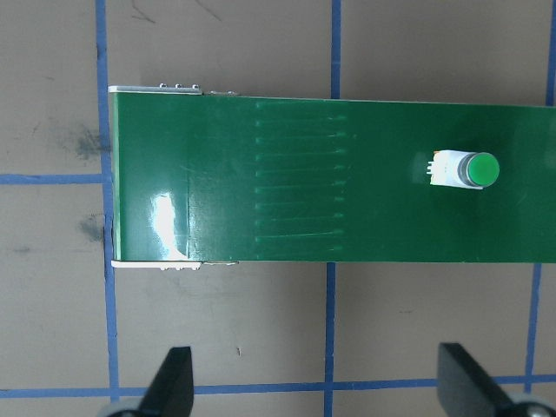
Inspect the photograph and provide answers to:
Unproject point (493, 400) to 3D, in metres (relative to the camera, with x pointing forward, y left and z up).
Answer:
(0.109, -0.057, -0.053)

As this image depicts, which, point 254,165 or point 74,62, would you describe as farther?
point 74,62

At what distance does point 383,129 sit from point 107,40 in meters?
0.294

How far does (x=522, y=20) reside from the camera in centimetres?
43.7

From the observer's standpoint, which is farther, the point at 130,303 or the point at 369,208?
the point at 130,303

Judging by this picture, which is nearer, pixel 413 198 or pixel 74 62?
pixel 413 198

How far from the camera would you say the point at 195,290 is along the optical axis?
443 mm

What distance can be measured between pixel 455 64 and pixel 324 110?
0.593 feet

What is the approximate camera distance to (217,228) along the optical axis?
0.367 m

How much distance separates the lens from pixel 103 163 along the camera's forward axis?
16.68 inches

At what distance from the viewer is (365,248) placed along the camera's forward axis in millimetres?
378

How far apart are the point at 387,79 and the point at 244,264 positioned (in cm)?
25.4

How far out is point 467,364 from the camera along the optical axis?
0.127 meters

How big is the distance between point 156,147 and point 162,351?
23.4 centimetres

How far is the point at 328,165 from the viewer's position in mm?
370

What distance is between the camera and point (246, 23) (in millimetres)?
419

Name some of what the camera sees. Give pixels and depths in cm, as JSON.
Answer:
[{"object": "belt", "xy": [261, 174], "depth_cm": 36.6}, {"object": "button", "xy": [466, 168], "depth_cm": 33.2}]

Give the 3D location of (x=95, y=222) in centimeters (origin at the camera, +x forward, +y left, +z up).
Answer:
(42.9, 20.0, -1.8)
